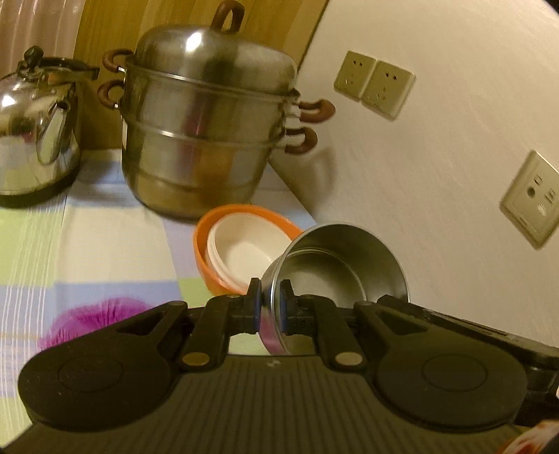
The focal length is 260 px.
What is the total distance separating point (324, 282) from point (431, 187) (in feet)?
0.821

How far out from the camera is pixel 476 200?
27.0 centimetres

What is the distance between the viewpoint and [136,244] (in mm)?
333

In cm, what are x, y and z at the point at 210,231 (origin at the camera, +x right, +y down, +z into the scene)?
(-7.5, 1.4, 30.9)

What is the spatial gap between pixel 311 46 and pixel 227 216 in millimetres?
491

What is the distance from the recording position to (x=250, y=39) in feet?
0.916

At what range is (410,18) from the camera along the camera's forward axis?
0.998ft

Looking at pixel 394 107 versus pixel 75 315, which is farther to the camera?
pixel 394 107

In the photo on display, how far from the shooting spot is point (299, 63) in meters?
0.559

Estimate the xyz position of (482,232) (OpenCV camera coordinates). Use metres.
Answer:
(0.280, 0.017, 0.263)

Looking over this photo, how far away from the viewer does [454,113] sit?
0.935 ft

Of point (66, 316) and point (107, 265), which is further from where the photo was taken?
point (107, 265)

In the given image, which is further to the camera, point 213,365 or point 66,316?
point 66,316

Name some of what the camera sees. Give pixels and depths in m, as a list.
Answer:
- white bowl [245,251]: 0.361 m
- checked tablecloth [105,244]: 0.309 m

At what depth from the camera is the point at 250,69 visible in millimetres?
284

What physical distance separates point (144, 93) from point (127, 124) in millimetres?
64

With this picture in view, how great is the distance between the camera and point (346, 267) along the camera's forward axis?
206 mm

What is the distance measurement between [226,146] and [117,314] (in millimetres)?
242
